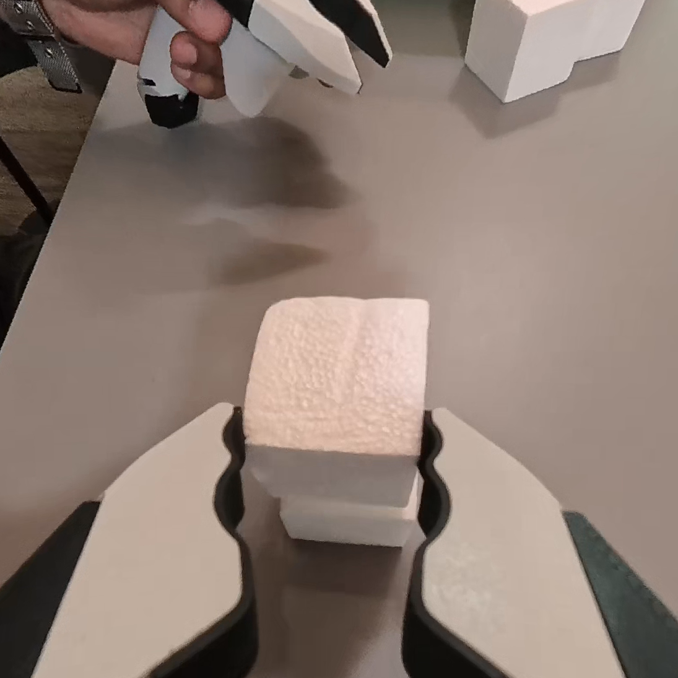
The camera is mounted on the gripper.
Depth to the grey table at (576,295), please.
274 mm.
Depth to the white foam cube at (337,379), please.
135 mm.
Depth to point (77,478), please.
224 mm.
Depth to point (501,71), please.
357 mm.
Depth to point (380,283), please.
285 mm.
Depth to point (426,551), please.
78 mm.
